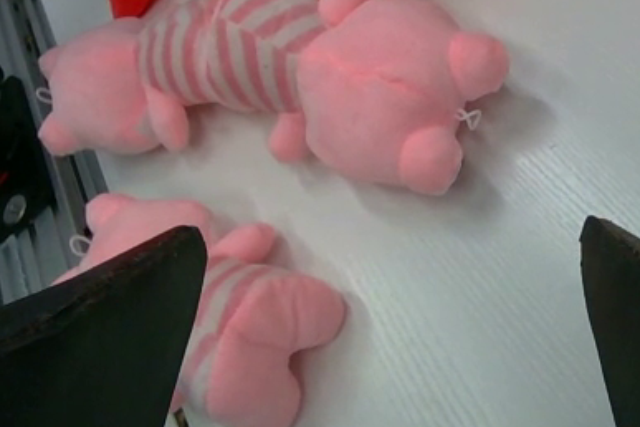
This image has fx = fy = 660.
How far must you still advance to be level with the pink striped toy at <262, 313>? Round it.
3 inches.
Looking at the image, how far left or right of the fingertips is the pink striped toy at <262, 313>? Round it.
Left 3 inches.
